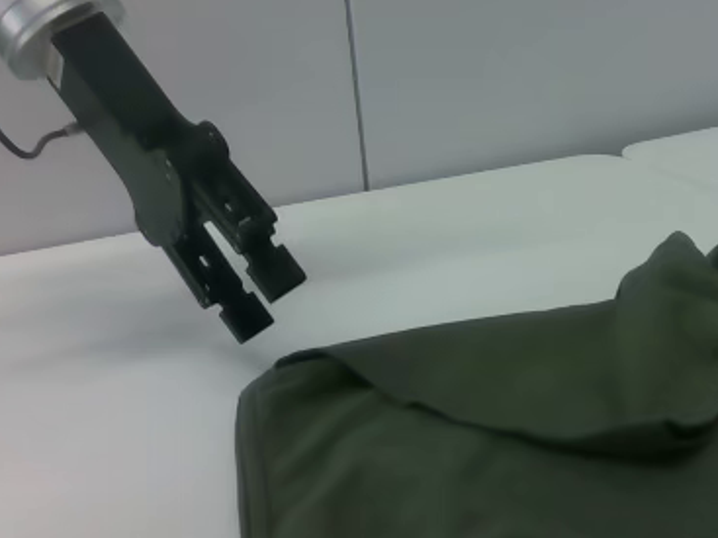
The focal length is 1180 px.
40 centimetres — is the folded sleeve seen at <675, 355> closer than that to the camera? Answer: No.
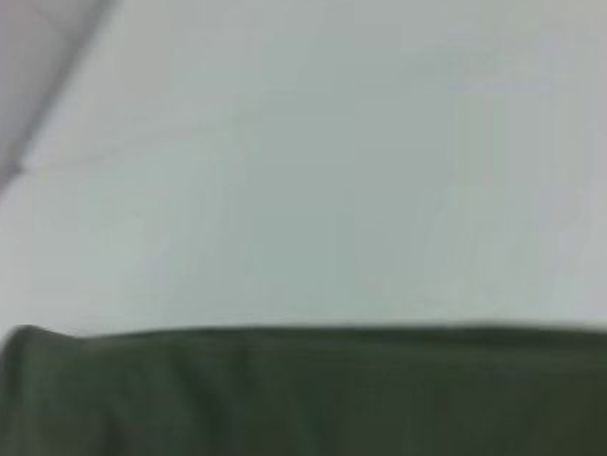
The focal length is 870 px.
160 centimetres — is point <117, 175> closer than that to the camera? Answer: Yes.
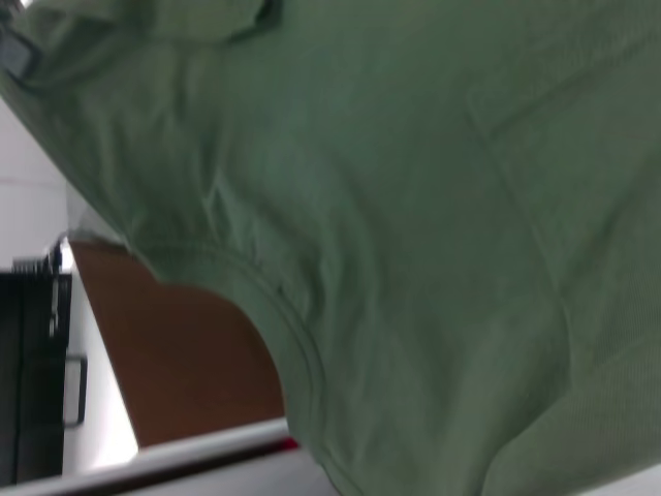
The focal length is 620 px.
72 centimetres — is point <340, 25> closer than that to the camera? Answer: Yes.
